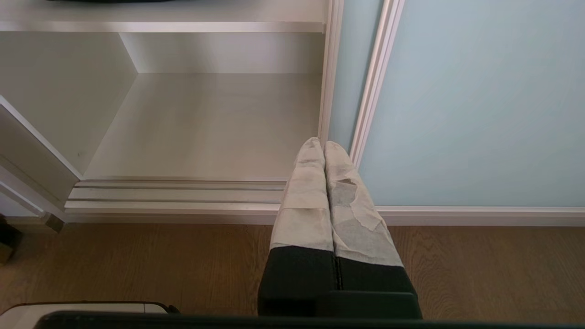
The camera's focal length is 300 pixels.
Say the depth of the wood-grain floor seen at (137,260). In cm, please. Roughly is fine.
76 cm.

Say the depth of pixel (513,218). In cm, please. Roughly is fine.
84 cm.

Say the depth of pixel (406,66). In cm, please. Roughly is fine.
42 cm.

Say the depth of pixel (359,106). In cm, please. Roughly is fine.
49 cm.

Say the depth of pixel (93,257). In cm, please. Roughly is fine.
76 cm.

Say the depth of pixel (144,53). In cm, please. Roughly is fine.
100 cm.

